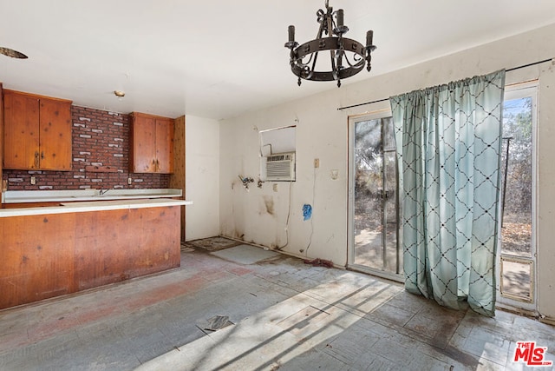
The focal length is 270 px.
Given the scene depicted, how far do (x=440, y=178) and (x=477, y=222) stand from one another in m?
0.51

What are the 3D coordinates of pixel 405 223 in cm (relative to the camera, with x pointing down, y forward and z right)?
(41, 291, 138)

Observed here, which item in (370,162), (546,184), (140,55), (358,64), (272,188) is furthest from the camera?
(272,188)

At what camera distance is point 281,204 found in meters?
4.60

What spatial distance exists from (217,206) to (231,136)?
155 centimetres

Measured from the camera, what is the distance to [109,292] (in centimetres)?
293

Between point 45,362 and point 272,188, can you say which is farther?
point 272,188

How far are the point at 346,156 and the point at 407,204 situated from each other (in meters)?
1.06

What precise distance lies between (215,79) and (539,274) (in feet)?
12.9

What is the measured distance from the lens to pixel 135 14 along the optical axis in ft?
6.95

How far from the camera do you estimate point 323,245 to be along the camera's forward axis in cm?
393

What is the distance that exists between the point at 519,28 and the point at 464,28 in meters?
0.49

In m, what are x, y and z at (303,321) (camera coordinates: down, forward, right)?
(1.19, 2.35, 0.23)

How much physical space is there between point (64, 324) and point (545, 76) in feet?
15.1

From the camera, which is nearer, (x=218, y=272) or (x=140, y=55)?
(x=140, y=55)

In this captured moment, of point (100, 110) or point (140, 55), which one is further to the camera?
point (100, 110)

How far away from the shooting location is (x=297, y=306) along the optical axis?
2627 millimetres

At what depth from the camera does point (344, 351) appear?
1.95 m

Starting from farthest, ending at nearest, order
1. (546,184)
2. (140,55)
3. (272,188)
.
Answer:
(272,188) > (140,55) > (546,184)

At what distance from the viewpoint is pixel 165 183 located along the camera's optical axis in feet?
19.1

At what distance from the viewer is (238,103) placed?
463 centimetres

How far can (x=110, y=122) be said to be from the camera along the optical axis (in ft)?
16.6

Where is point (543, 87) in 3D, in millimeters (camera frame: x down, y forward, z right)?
(-842, 2309, 2284)
